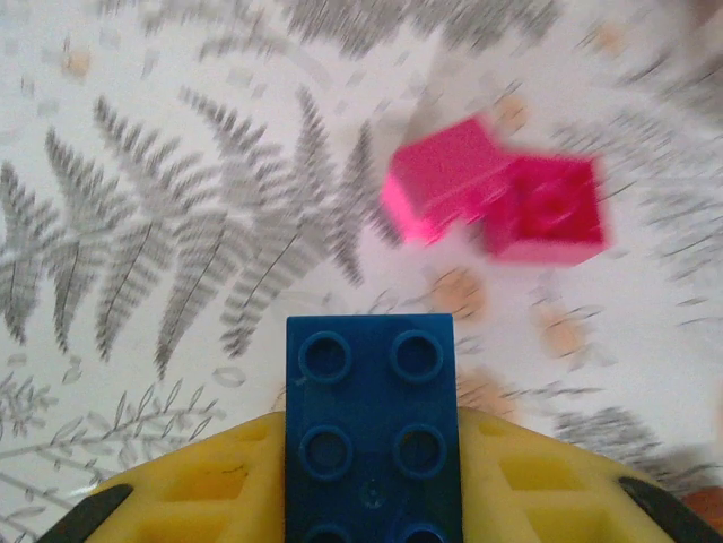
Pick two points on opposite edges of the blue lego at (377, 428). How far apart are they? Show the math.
True size ≈ 3.2 cm
Endpoints: (286, 428), (458, 428)
Apparent size = 458 - 286 = 172 px
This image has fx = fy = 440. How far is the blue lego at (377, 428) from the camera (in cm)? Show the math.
Distance = focal length * true size / apparent size = 440 * 3.2 / 172 = 8.2 cm
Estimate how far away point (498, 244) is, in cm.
13.9
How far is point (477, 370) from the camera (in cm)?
14.3
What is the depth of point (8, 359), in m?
0.13
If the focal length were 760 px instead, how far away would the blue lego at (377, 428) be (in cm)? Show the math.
Distance = focal length * true size / apparent size = 760 * 3.2 / 172 = 14.1 cm
